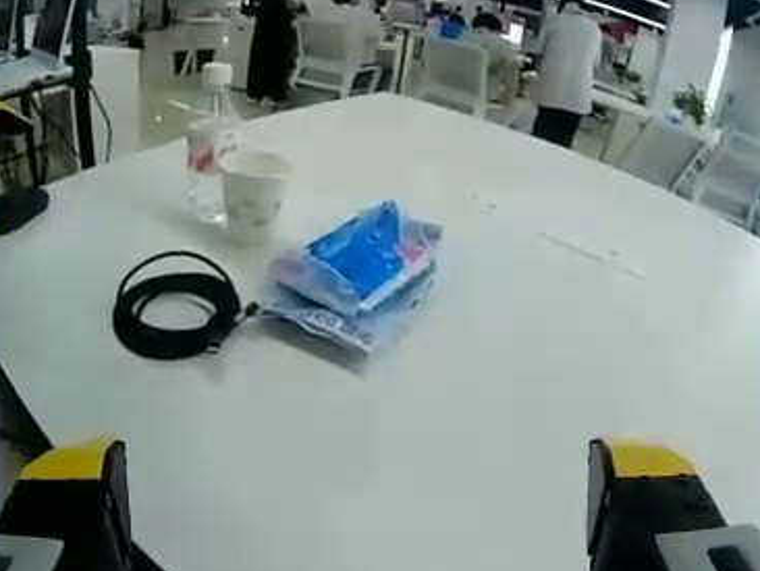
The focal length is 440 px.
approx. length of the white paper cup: 97 mm
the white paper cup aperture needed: 59 mm
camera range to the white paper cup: 406 mm
